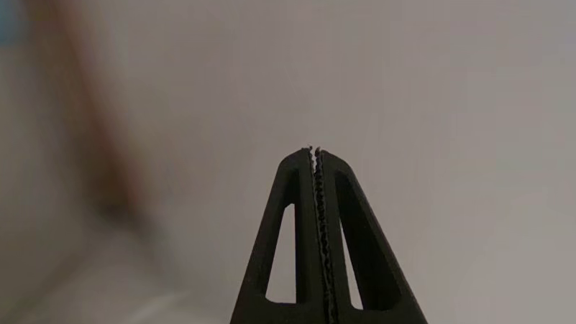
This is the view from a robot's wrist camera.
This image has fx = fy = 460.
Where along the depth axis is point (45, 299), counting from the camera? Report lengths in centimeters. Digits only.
103.3
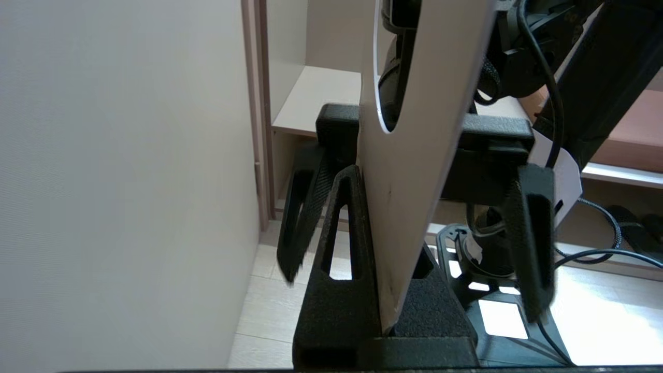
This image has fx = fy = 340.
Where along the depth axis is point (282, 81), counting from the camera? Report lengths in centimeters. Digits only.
106.6
